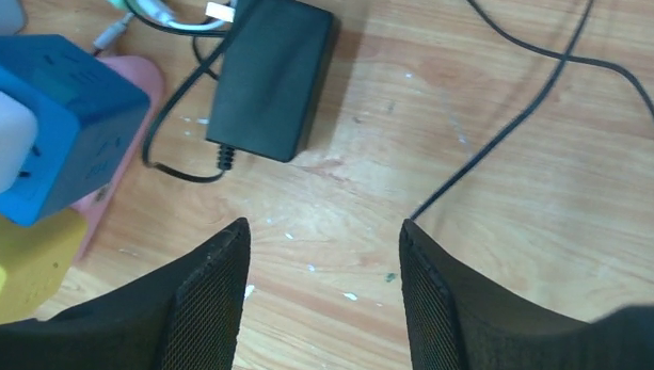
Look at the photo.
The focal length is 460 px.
[request] Could you estimate how far the surface at (x=187, y=26) is from the camera (cm)? Leave out the unit.
[reply] 22.8
[request] Determine whether the surface at (x=382, y=131) or the surface at (x=593, y=99) is closer to the camera.
[reply] surface at (x=593, y=99)
[request] How far away does the surface at (x=337, y=219) sit from the point where this was shot (cm)? Leave out the unit.
[reply] 24.4
